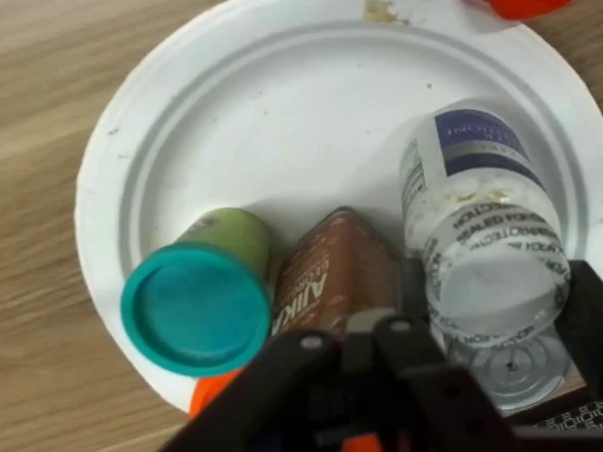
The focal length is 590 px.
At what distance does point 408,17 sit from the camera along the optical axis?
0.645 ft

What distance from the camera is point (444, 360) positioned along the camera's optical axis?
111 mm

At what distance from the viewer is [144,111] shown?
0.712 ft

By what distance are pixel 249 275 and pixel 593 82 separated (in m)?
0.152

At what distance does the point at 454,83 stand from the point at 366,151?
0.044 metres

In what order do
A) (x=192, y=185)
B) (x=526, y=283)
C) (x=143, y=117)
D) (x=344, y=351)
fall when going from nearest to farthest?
(x=344, y=351) → (x=526, y=283) → (x=143, y=117) → (x=192, y=185)

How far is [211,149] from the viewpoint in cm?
24.1

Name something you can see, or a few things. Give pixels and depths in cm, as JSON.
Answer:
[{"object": "plate", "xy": [285, 117], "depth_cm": 23.5}, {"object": "white bottle", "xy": [483, 221], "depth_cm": 15.7}]

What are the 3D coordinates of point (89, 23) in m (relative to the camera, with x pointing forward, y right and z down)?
(0.226, -0.075, -0.073)

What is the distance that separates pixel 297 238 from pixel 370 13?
0.102m

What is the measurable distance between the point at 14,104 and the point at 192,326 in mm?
110

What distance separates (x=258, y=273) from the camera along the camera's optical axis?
21.6cm

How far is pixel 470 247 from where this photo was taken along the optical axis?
0.505 ft

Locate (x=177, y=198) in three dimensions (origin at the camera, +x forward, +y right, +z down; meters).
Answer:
(0.249, -0.049, -0.011)

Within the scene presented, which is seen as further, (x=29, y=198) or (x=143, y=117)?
(x=29, y=198)

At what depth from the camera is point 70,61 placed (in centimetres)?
23.3

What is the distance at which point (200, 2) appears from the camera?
0.219 m

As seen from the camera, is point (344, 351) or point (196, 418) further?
point (344, 351)
